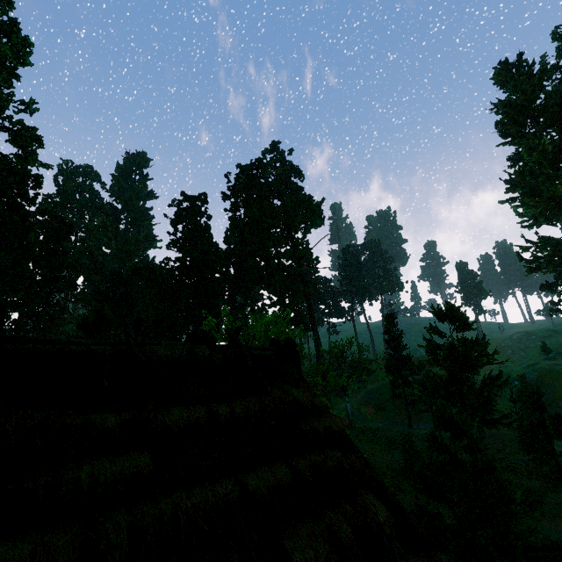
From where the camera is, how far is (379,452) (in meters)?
25.9

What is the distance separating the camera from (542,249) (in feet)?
190

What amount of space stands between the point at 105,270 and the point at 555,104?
10044cm

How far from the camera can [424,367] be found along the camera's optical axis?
39.9m

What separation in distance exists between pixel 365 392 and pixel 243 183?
41.3 m

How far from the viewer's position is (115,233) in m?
65.6

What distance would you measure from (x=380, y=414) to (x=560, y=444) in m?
19.9

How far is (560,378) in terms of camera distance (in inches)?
1604

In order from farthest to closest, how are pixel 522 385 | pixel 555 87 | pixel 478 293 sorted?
pixel 478 293 → pixel 555 87 → pixel 522 385

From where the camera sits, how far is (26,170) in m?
33.8

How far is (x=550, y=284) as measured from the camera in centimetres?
5919

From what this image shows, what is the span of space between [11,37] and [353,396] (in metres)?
69.0

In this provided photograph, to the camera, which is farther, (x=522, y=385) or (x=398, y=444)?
(x=522, y=385)

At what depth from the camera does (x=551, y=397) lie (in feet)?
131

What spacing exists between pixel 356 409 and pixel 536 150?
58669 millimetres

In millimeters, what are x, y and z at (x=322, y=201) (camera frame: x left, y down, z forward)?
(-6986, -13310, 47062)

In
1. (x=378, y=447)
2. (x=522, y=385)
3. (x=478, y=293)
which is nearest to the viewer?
(x=378, y=447)

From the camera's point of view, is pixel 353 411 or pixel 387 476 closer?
pixel 387 476

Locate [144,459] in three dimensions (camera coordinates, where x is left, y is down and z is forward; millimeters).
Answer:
(1416, 1853, 2914)

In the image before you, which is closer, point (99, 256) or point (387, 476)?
point (387, 476)

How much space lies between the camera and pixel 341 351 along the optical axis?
31969 millimetres

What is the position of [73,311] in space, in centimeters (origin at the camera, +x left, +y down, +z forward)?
(5021, 732, 6794)

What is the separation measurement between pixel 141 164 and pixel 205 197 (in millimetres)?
43670
